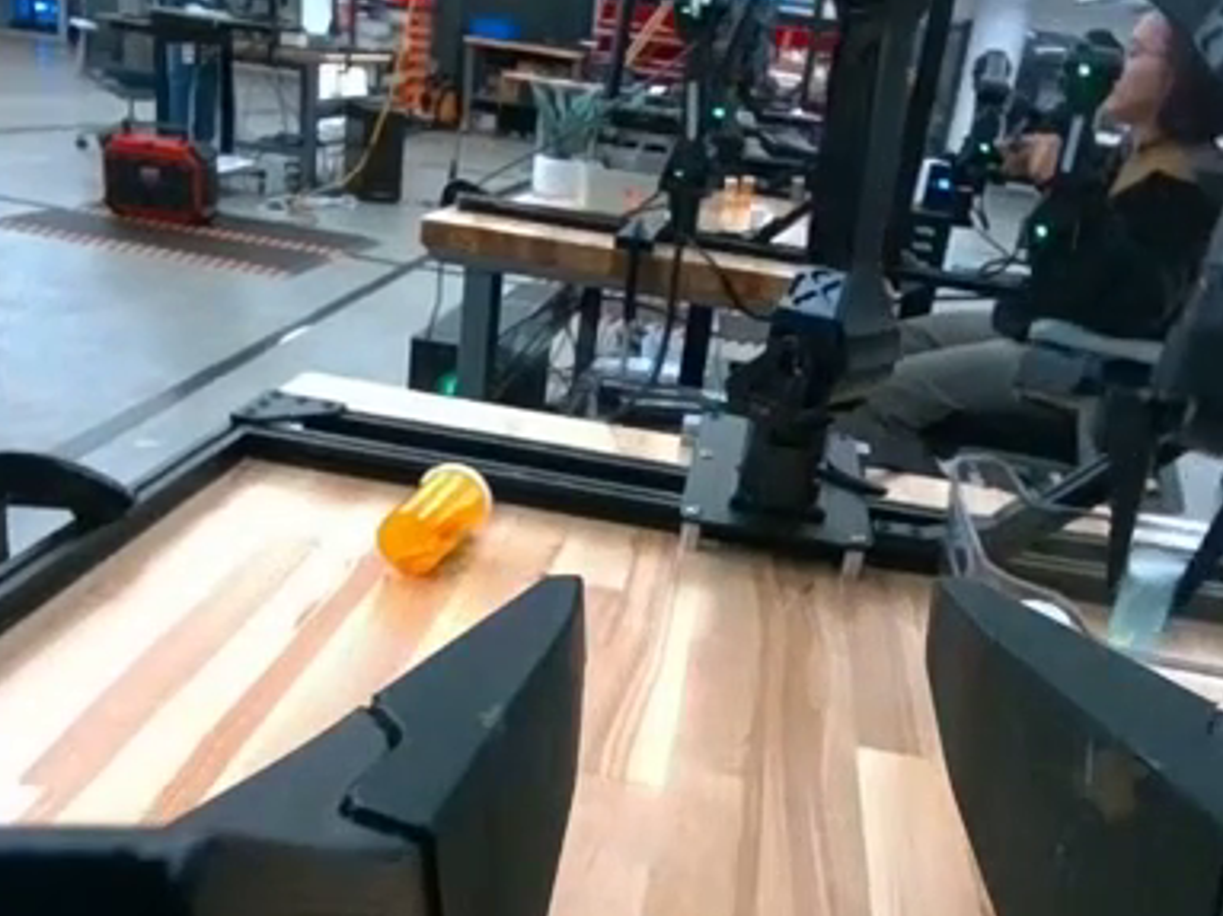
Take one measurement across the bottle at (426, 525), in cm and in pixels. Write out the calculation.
Physical size ≈ 7.8 cm
Edge pixels: (390, 562), (478, 474)
Size in pixels = √((478 − 390)² + (562 − 474)²) = 124 px
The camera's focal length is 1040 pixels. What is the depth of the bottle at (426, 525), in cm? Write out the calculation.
Depth = focal length × physical size ÷ size in pixels = 1040 × 7.8 ÷ 124 = 65.4 cm
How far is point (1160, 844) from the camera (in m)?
0.064
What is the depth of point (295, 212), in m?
5.244
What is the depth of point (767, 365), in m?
0.666
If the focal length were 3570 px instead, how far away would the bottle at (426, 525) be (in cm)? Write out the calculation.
Depth = focal length × physical size ÷ size in pixels = 3570 × 7.8 ÷ 124 = 224.6 cm
